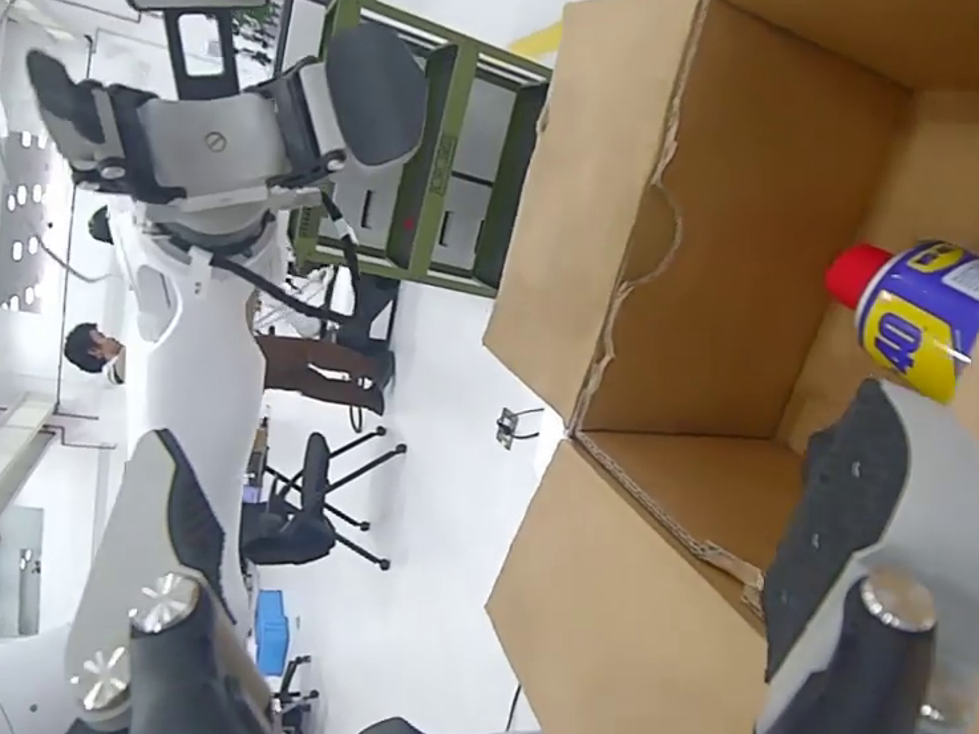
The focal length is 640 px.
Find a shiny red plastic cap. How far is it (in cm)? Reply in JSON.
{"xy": [849, 274], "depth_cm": 31.7}
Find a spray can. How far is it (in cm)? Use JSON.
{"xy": [919, 303], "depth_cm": 27.2}
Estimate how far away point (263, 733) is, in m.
0.072
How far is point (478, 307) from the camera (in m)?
2.604
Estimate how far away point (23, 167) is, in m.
5.366
